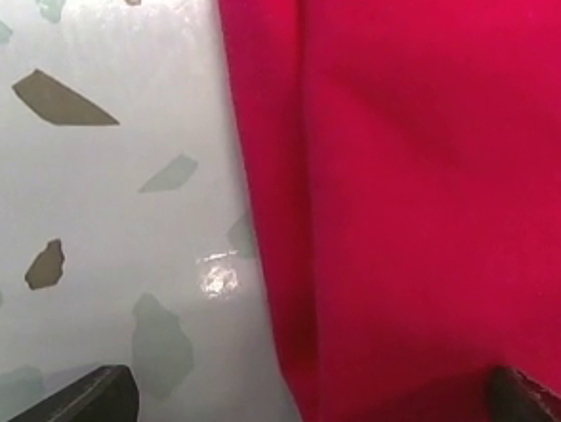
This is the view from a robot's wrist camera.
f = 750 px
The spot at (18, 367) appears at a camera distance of 5.8 inches.
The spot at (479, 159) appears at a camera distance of 5.6 inches.
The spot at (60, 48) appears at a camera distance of 5.6 inches.
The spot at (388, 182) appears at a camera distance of 5.5 inches.
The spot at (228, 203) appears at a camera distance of 6.0 inches.
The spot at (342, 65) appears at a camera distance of 5.4 inches.
